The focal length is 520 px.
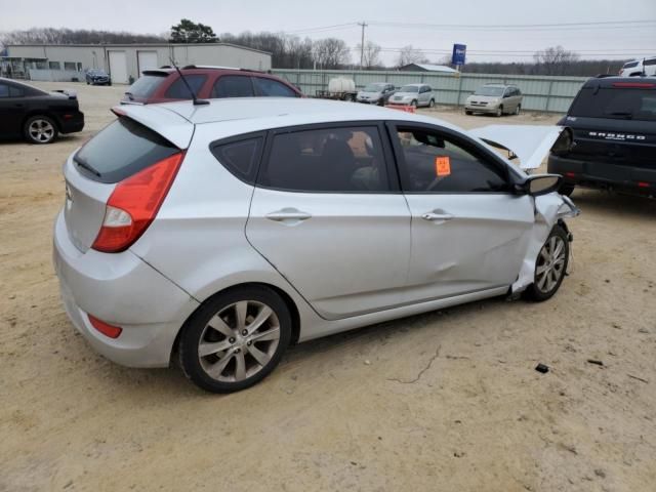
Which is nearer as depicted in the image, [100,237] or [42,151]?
[100,237]

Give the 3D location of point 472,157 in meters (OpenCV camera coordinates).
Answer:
(1.03, -0.64, 3.74)

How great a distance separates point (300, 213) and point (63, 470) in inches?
66.4

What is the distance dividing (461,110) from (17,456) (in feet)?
115

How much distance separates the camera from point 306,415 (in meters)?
2.86

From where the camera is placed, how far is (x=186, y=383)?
3.09 meters

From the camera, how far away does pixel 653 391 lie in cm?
322

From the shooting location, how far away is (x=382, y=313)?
11.3ft

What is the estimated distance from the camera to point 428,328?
12.7 ft

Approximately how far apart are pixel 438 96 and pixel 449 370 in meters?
38.1

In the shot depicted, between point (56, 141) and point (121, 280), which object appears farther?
point (56, 141)

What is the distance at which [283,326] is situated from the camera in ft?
9.87

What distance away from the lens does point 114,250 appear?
8.33ft

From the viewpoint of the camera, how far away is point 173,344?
2746 mm

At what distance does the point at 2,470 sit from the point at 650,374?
3749mm

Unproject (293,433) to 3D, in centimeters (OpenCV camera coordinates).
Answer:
(-18, 98, 272)

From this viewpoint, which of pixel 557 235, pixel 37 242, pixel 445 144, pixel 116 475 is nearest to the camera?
pixel 116 475

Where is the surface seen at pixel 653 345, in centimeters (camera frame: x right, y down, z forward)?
(236, 72, 378)

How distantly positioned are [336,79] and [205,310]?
1395 inches

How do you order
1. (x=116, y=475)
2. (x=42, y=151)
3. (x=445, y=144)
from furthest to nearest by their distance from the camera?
(x=42, y=151)
(x=445, y=144)
(x=116, y=475)

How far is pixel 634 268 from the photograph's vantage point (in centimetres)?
539

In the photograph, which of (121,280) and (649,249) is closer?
(121,280)

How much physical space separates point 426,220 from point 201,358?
163cm
